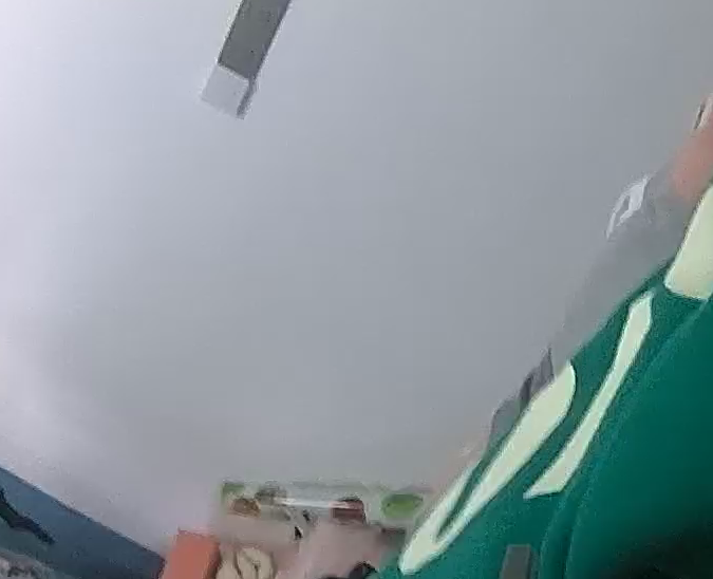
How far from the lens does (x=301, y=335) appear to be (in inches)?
68.76

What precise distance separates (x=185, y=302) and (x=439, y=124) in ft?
2.34

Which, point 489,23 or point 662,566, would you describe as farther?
point 489,23

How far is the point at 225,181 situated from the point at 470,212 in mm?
515

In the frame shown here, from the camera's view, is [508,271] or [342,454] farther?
[342,454]

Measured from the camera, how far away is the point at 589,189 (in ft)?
4.75

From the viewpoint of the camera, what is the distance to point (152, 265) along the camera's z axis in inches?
68.62

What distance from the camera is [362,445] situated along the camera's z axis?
1855 millimetres

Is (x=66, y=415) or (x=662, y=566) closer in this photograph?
(x=662, y=566)

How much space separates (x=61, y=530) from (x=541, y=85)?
6.048 ft

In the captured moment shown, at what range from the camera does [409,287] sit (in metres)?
1.64

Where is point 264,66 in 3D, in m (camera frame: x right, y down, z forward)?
(-0.195, -0.436, 1.487)

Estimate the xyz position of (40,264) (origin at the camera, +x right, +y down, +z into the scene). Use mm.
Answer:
(-784, -80, 1807)

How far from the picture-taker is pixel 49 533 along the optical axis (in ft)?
7.17

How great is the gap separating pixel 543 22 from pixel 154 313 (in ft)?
3.50

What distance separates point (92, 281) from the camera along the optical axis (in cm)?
179.8

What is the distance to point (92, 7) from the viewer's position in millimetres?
1503

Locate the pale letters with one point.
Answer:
[532,423]
